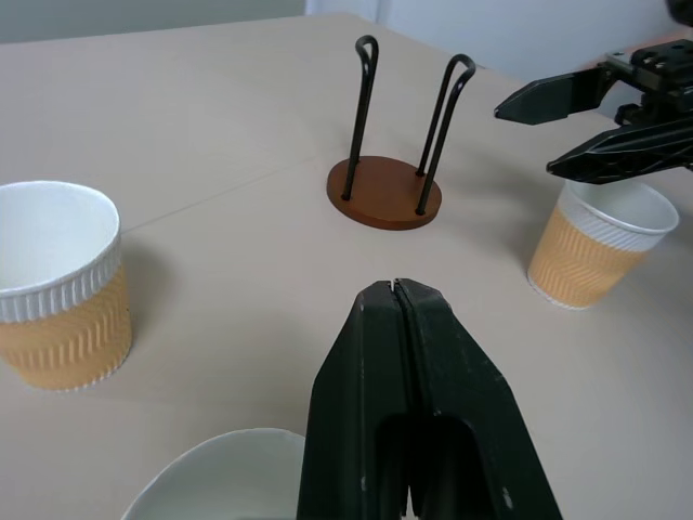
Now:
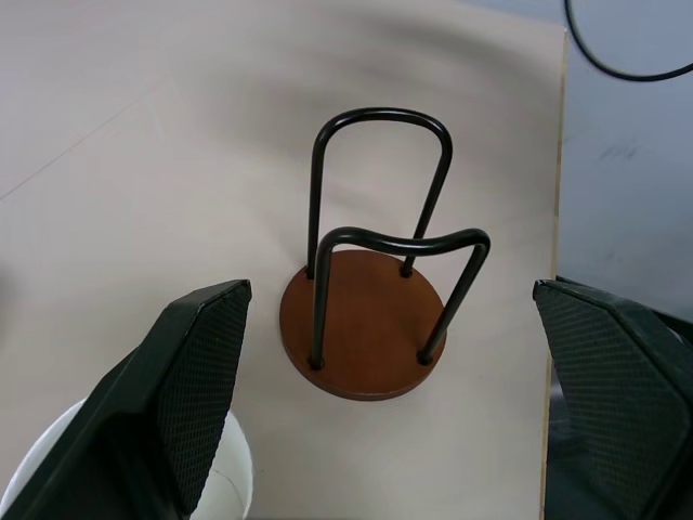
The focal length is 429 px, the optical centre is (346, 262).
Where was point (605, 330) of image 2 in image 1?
on the gripper
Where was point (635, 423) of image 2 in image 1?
on the gripper
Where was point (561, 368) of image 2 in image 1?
on the gripper
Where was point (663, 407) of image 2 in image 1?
on the gripper
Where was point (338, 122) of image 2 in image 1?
moved
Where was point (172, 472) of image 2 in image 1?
on the gripper
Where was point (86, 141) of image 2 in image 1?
[260, 188]
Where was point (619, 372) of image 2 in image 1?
on the gripper
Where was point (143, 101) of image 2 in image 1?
[319, 166]
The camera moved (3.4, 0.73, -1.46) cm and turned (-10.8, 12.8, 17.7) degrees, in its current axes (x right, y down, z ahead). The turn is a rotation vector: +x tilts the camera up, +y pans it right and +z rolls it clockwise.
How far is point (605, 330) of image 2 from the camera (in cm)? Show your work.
Match in image 1: it moves with the camera, so can't triangulate
Depth by eye ≈ 7.6 cm
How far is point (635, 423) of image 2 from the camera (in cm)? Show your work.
Match in image 1: it moves with the camera, so can't triangulate
Depth by eye ≈ 6.7 cm
